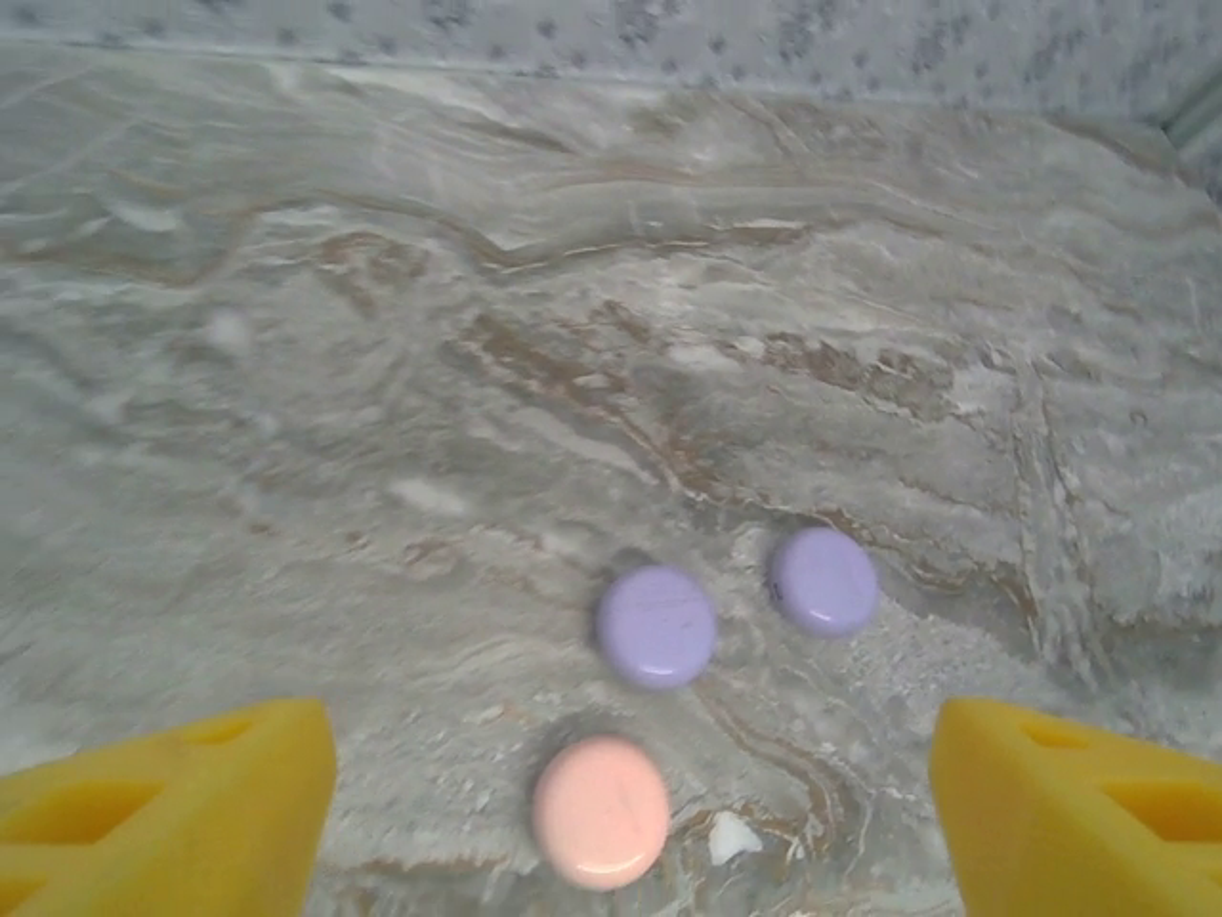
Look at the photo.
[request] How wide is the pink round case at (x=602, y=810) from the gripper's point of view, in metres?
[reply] 0.048
